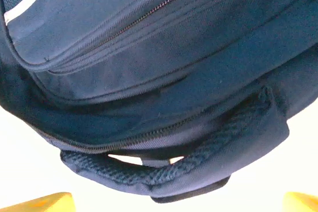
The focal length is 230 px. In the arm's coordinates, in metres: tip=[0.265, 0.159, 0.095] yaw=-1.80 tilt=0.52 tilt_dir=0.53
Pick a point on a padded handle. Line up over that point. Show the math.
Padded handle: at (178, 172)
Going straight down, the gripper lands at: (194, 181)
Gap right in the picture: about -0.009 m
Gap up in the picture: about 0.004 m
Picture right, in the arm's axes = (cos(yaw), sin(yaw)) = (cos(-1.80), sin(-1.80)) = (-0.227, -0.974)
Picture up, in the arm's axes = (-sin(yaw), cos(yaw)) = (0.974, -0.227)
Move = gap right * picture right + gap up * picture up = -0.009 * (-0.227, -0.974) + 0.004 * (0.974, -0.227) = (0.006, 0.008) m
Goal = tip + move = (0.265, 0.159) + (0.006, 0.008) = (0.271, 0.167) m
Length of the move = sqrt(0.006^2 + 0.008^2) = 0.010 m
Lined up before moving (within 0.02 m)? 0.010 < 0.02, so yes
